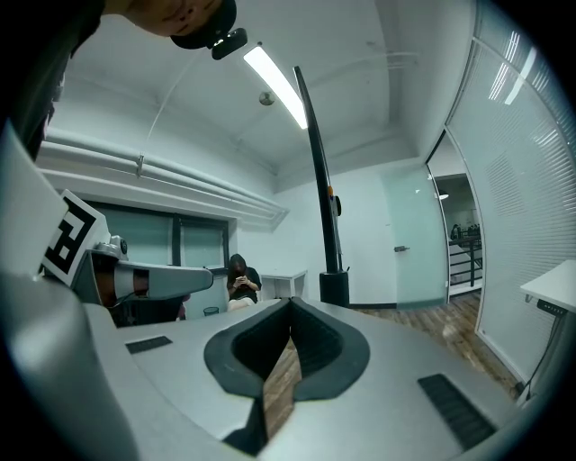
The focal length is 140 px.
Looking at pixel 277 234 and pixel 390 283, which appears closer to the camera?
pixel 390 283

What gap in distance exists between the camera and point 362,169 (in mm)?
2202

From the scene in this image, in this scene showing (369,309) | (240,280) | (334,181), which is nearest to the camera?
(240,280)

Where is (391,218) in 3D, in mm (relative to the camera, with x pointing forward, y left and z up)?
(1893, -1673, 189)

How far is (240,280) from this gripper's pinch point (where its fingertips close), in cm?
174.4

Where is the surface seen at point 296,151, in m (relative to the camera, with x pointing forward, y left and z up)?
(2.883, -0.178, 1.811)

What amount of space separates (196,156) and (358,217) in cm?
283.9

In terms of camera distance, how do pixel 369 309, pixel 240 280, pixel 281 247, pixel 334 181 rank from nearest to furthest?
pixel 240 280
pixel 369 309
pixel 334 181
pixel 281 247

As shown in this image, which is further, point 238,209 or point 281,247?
point 281,247

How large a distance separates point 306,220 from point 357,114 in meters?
2.336

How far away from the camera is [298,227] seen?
282.0 centimetres

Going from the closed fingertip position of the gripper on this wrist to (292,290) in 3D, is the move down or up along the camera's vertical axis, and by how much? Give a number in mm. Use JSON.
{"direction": "down", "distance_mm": 949}

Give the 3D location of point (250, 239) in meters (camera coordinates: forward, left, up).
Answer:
(2.571, 0.741, -0.194)

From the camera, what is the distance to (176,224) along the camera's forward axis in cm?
170.2

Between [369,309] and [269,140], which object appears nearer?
[369,309]

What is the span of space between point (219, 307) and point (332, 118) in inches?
158.32

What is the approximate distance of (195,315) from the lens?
5.508 ft

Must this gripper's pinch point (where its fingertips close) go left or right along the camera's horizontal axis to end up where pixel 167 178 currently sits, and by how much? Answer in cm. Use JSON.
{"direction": "left", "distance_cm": 137.0}

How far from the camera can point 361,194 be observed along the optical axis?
7.180 ft

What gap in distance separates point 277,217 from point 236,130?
2.024 metres

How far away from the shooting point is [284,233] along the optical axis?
2984mm

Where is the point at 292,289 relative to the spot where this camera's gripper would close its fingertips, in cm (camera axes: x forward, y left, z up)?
(203.5, -6.0, -93.3)

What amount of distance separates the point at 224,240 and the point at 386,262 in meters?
2.829

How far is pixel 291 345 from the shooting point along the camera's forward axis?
4.705ft

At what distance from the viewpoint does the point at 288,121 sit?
6.793 ft

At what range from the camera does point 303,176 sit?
2.864 metres

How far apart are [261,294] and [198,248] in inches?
59.42
